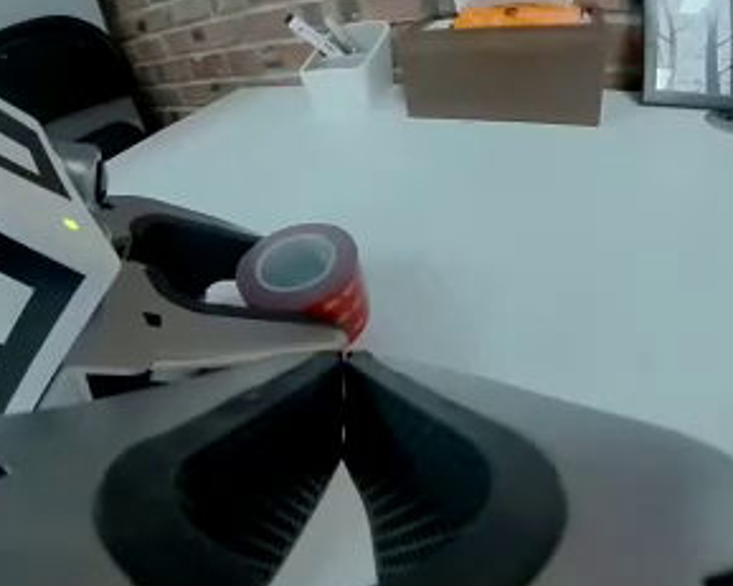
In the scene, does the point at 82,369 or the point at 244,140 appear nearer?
the point at 82,369

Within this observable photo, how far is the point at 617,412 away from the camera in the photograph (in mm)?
164

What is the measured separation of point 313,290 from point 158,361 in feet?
0.27

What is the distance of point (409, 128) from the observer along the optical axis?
0.38m

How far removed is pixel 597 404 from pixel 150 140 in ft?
2.01

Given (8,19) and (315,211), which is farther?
(8,19)

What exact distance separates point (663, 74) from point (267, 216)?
422mm

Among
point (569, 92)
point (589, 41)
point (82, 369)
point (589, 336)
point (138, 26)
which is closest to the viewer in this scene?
point (82, 369)

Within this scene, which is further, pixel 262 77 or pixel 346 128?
pixel 262 77

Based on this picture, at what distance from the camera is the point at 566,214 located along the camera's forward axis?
25.1cm

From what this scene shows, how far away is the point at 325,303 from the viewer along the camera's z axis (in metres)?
0.18

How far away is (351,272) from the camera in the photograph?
7.29 inches

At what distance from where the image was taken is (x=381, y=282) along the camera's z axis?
0.24 m

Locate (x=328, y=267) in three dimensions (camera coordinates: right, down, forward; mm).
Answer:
(-19, -12, 192)

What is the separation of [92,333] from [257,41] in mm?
621

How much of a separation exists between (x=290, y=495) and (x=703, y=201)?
31.1 cm

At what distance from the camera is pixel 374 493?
0.11 m

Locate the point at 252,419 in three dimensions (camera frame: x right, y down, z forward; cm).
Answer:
(-2.3, 2.7, 8.1)

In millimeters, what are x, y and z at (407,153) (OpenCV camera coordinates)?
(39, -129, 344)

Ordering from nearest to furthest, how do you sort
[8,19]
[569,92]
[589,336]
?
[589,336], [569,92], [8,19]

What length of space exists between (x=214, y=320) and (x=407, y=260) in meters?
0.14

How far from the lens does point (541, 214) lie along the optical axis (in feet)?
0.84

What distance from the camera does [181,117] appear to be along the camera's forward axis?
0.78m
